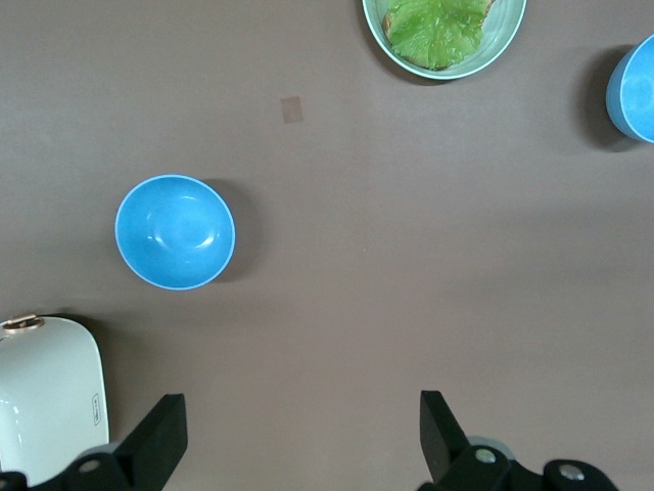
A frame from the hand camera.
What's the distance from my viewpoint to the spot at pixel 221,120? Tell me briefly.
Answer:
48.4 centimetres or so.
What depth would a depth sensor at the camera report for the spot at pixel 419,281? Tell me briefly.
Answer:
Looks like 54.6 centimetres.
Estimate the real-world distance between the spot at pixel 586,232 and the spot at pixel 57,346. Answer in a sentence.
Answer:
It's about 69.2 centimetres.
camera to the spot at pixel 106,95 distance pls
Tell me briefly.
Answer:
46.7 centimetres.
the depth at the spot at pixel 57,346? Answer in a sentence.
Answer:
The spot at pixel 57,346 sits about 45.0 centimetres away.
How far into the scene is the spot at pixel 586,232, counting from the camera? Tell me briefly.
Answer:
About 55.1 centimetres from the camera.
